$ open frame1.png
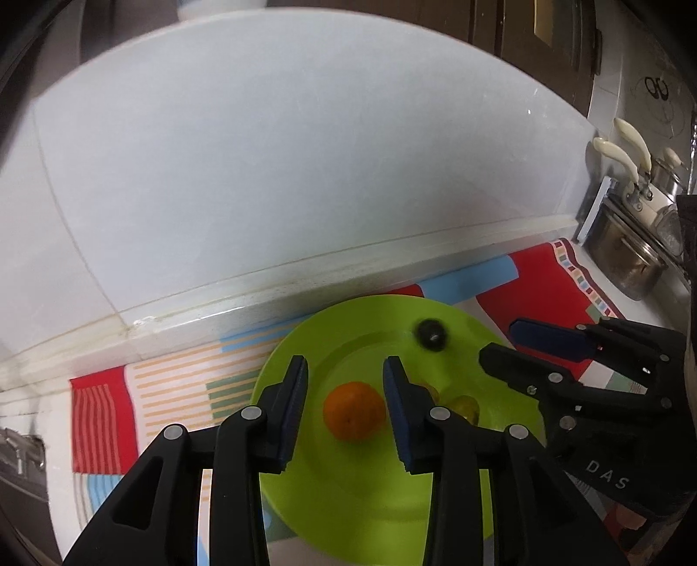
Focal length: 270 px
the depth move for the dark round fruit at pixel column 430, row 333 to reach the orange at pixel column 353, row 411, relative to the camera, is closer
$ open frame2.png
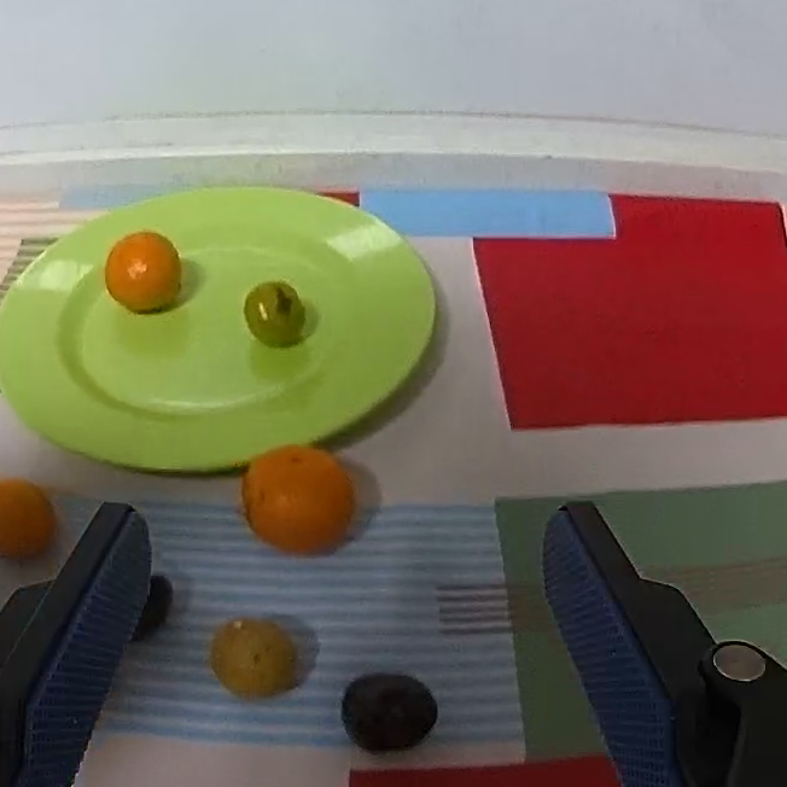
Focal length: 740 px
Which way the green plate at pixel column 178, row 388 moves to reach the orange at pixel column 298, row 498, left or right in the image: right.
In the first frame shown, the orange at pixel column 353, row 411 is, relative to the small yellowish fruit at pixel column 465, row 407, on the left.
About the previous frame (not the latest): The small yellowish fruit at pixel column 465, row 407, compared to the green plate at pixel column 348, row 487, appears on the right side in the image.
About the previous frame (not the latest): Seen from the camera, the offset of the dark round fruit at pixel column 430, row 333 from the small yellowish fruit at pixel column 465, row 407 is 1.0 cm left, 4.3 cm up and 6.1 cm forward.
